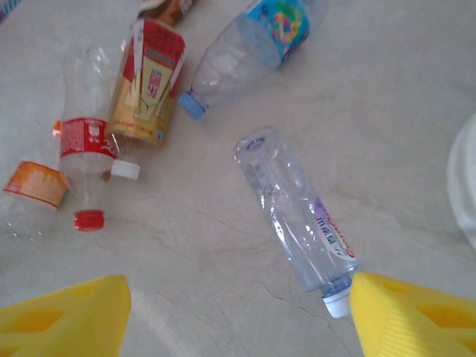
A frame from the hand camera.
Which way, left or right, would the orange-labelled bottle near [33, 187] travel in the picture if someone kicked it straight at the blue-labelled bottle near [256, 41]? Right.
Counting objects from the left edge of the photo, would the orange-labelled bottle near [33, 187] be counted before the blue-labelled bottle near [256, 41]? Yes.
